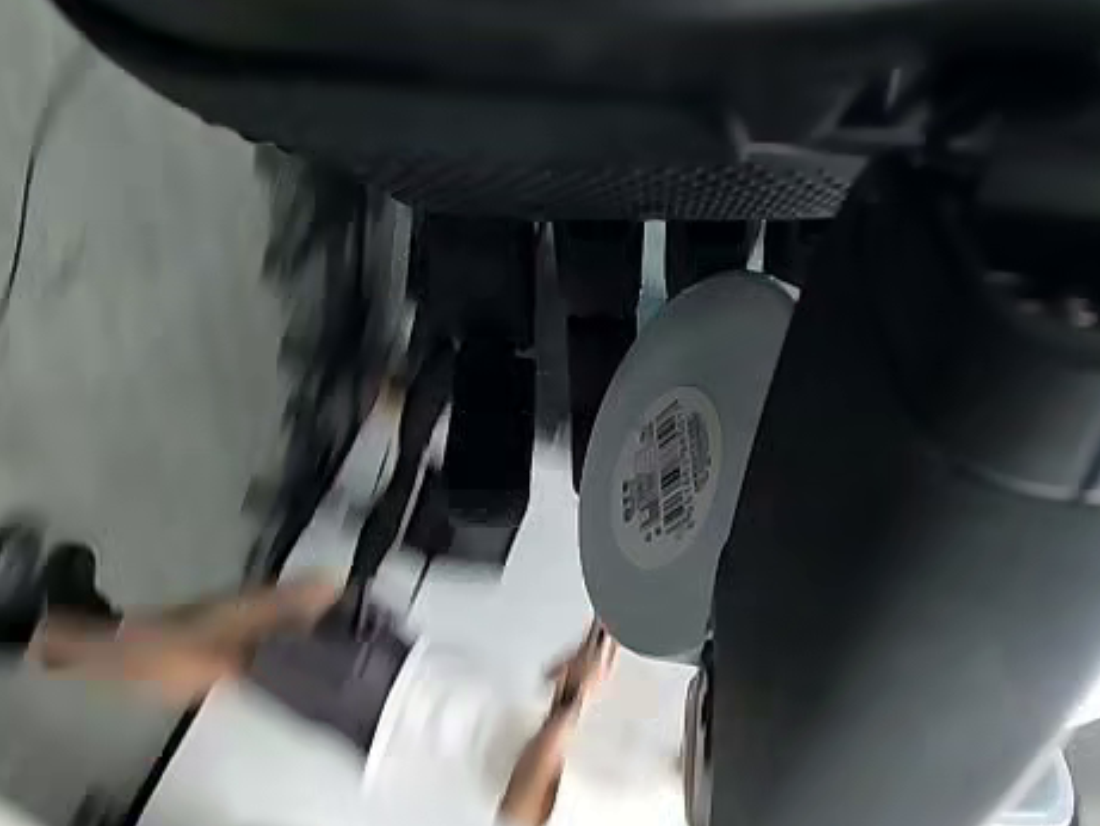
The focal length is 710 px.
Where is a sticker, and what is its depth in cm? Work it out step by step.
Pixel: (669, 471)
Opposite edges: (645, 569), (685, 390)
Span in pixels = sqrt((685 - 645)**2 + (569 - 390)**2) = 183 px
Physical span ~ 2.7 cm
Distance = focal length * physical span / span in pixels = 710 * 2.7 / 183 = 10.5 cm
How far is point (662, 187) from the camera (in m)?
0.068
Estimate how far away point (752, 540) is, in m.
0.062
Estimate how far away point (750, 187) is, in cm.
6.4
